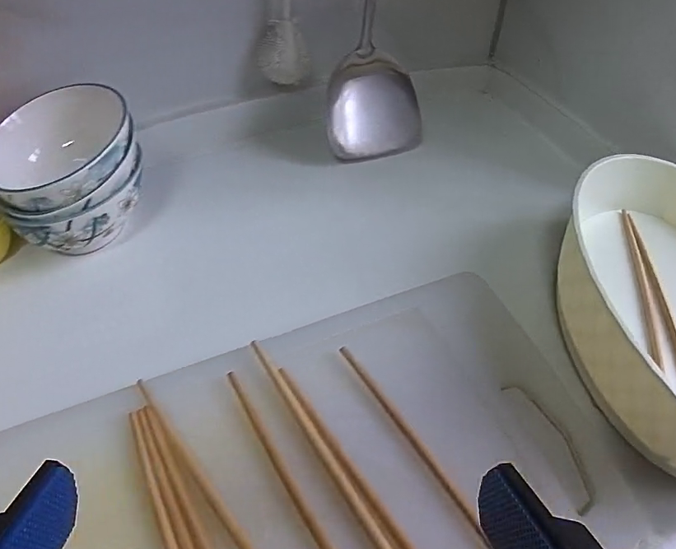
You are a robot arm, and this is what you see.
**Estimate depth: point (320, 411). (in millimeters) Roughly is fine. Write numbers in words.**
two hundred seventy-five millimetres

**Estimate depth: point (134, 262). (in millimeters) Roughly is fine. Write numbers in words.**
three hundred fifty-three millimetres

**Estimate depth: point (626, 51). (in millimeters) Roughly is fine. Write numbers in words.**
four hundred four millimetres

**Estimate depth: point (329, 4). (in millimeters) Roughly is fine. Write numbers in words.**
four hundred fifteen millimetres

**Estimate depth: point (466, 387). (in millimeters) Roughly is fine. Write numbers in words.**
two hundred ninety-six millimetres

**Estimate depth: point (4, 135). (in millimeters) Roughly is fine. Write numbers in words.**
three hundred nine millimetres

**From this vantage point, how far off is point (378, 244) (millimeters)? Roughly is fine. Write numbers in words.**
three hundred eighty-six millimetres

